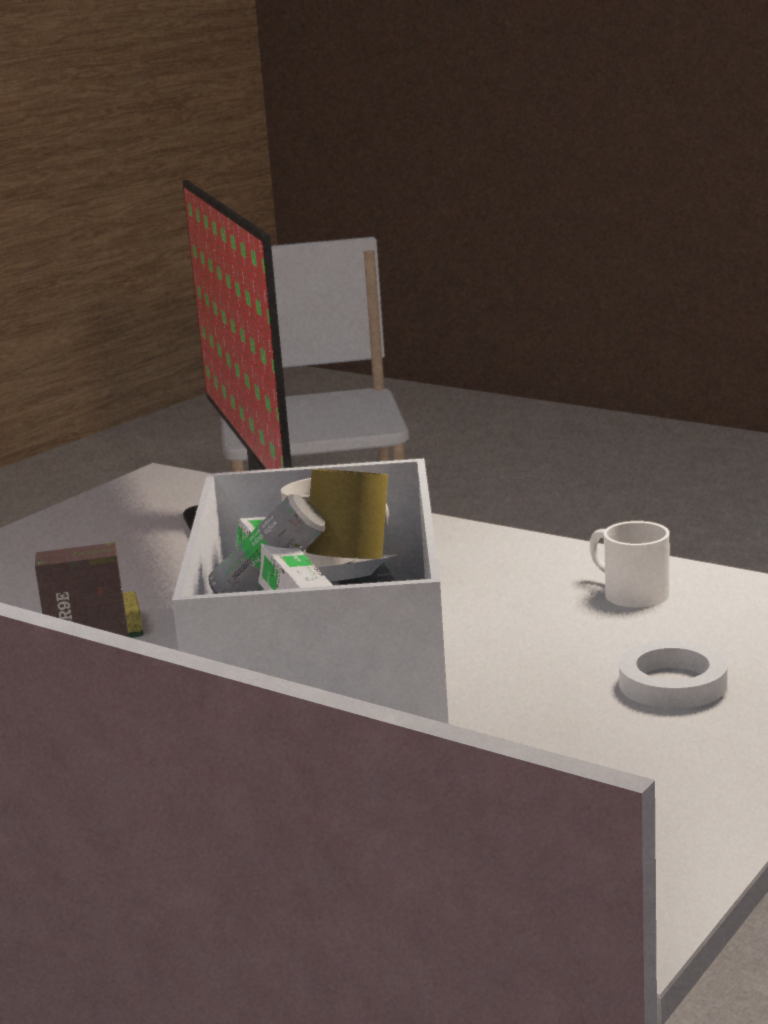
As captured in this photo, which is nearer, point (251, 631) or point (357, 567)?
point (251, 631)

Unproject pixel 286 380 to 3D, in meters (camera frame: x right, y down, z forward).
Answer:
(-0.371, -0.501, 5.901)

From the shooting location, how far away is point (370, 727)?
1180 mm

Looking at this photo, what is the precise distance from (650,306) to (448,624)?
3.41 m

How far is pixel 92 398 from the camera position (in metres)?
5.37

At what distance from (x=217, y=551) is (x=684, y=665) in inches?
22.04

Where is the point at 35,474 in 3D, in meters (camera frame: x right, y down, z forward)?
(-1.129, -0.122, 5.022)

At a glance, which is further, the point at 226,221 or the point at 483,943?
the point at 226,221

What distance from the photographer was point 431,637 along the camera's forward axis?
1.52m

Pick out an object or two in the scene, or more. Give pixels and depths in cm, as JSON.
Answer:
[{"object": "monitor", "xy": [238, 329], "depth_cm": 200.1}]

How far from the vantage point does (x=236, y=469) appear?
361.9 centimetres

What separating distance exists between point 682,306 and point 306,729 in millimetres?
3962

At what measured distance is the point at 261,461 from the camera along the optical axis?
6.551 ft

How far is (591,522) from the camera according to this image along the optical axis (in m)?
4.28

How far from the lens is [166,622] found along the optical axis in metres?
1.87

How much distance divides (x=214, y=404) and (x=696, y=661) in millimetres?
920

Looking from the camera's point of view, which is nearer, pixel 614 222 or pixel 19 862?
pixel 19 862

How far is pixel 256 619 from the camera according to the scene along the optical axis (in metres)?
1.51
